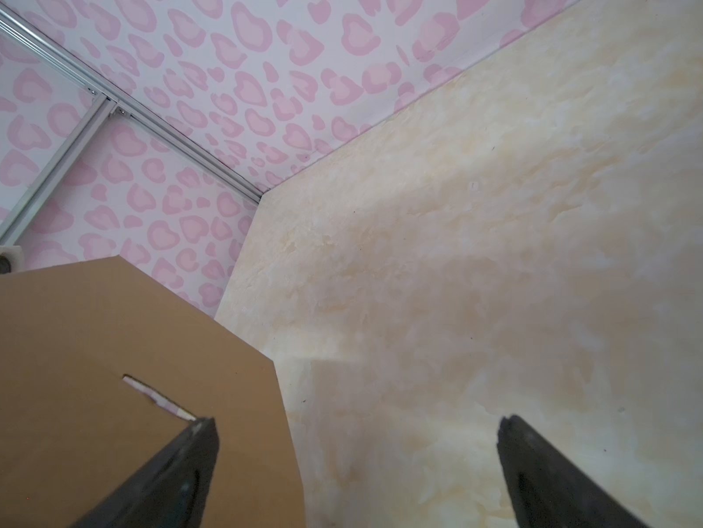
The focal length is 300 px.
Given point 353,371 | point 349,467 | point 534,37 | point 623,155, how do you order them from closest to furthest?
1. point 623,155
2. point 349,467
3. point 353,371
4. point 534,37

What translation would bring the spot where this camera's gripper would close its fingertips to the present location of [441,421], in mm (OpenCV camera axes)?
(80, 79, 164)

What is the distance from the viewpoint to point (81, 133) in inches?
25.36

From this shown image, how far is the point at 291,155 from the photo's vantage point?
2.459ft

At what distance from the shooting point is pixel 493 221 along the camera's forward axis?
0.306 meters

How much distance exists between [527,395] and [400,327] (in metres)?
0.137

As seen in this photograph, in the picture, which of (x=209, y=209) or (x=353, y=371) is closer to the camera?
(x=353, y=371)

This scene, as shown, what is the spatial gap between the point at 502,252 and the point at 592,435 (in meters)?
0.149

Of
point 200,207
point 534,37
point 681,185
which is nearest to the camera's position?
point 681,185

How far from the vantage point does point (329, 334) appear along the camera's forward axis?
0.411 m

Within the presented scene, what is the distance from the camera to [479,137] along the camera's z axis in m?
0.369

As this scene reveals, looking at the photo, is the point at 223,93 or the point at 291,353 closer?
the point at 291,353

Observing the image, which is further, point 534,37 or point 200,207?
point 200,207

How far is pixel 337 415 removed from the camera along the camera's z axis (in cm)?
34.2

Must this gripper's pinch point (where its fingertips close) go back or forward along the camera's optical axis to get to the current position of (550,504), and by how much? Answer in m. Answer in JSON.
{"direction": "back", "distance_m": 0.025}

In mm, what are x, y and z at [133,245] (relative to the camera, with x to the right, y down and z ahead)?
(-520, -41, 711)

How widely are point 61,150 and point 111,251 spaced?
21.0cm

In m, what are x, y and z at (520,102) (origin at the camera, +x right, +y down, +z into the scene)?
(0.200, -0.179, 0.348)

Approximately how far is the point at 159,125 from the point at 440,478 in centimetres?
90.2

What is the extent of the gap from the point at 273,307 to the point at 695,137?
551 mm

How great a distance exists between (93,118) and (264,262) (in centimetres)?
48.2

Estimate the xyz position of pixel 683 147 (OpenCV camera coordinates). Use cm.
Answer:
(25.2, -8.3, 22.1)

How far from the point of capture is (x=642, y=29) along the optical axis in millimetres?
282

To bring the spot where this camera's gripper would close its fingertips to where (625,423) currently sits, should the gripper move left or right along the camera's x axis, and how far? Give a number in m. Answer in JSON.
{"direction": "right", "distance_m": 0.172}

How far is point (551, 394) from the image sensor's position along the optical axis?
0.214m

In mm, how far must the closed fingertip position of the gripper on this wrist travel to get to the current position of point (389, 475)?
223

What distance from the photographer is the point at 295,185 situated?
72.6 centimetres
